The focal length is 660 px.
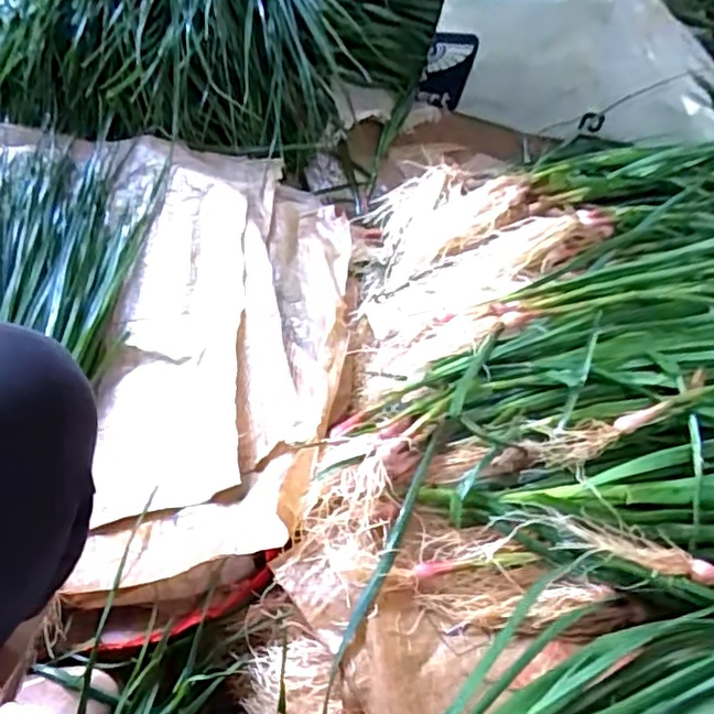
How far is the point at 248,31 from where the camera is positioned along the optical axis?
0.95 metres

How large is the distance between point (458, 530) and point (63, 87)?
0.78m

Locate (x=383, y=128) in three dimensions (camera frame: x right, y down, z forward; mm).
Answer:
(24, -350, 1131)

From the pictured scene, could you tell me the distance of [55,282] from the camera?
2.471 ft

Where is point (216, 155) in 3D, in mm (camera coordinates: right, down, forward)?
(-204, -272, 932)

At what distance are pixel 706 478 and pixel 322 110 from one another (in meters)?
0.77

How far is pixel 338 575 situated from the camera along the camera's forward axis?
1.581 ft

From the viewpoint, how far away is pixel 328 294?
2.600ft

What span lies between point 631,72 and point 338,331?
70.6cm

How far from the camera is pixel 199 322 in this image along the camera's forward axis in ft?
2.42

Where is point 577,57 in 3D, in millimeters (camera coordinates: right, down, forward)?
(303, -431, 1151)

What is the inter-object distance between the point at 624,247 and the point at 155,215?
0.52 metres

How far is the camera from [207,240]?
79.7 cm

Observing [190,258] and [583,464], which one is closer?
[583,464]

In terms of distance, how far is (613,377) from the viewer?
571 mm

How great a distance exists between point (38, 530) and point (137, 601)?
286mm

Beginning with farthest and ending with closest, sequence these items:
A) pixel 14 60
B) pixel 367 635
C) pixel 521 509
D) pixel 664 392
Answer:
pixel 14 60 > pixel 664 392 > pixel 521 509 > pixel 367 635

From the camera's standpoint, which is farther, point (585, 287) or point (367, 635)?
point (585, 287)

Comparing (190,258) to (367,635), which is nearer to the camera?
(367,635)

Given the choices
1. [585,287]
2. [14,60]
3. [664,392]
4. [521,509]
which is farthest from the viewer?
[14,60]

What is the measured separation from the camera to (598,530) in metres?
0.51

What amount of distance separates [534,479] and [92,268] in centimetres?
55.2

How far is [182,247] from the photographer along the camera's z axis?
2.632 ft
